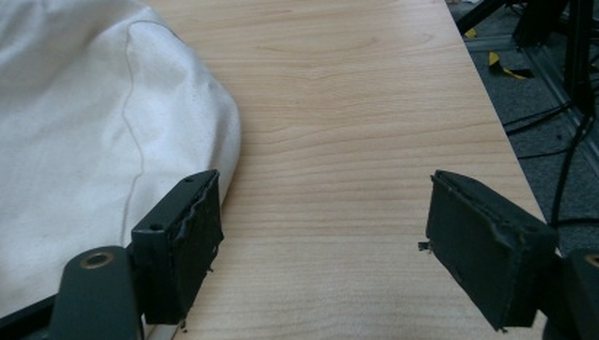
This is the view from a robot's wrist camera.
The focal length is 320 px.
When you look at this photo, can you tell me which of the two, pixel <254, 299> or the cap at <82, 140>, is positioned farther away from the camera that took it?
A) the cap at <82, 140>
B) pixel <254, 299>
A
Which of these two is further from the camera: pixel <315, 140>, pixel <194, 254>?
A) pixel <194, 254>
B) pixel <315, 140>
B
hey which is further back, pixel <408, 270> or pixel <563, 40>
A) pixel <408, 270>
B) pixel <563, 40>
B
